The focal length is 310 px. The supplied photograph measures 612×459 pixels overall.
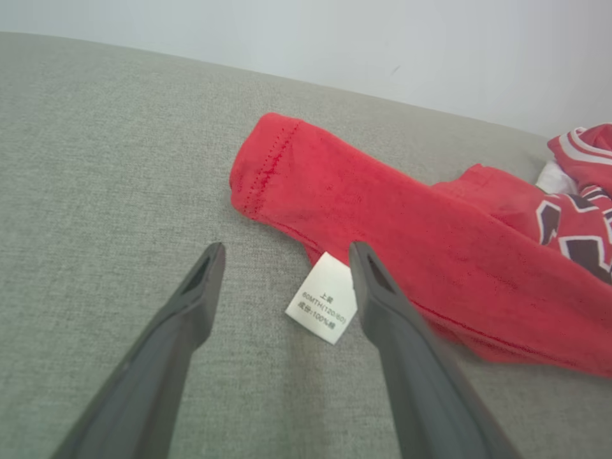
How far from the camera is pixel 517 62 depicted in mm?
573

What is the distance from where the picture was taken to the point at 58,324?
0.110 meters

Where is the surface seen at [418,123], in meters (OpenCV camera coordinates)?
(0.119, -0.112, 0.340)

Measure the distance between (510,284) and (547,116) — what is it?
69.8 centimetres

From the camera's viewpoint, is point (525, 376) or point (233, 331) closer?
point (233, 331)

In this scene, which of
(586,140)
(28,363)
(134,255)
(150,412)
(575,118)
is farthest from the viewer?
(575,118)

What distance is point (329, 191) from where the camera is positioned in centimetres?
14.8

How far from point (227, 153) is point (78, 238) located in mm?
102

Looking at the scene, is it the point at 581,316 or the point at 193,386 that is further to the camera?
the point at 581,316

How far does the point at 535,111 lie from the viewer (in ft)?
2.114

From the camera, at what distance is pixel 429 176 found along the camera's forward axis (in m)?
0.250

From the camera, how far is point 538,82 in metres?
0.604

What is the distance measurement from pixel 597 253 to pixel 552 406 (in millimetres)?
80

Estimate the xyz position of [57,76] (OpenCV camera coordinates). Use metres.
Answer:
(-0.198, -0.123, 0.230)

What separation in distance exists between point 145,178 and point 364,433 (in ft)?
0.540

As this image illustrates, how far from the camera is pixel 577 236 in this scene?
16.9cm

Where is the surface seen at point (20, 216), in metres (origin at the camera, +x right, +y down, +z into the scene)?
(-0.135, -0.007, 0.133)

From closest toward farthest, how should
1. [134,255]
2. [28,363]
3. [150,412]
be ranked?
[150,412]
[28,363]
[134,255]

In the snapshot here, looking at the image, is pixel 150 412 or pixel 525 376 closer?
pixel 150 412

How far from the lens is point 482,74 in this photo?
580 mm

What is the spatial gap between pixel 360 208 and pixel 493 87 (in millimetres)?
611

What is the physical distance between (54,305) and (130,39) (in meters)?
0.501

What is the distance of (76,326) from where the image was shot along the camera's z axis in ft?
0.364
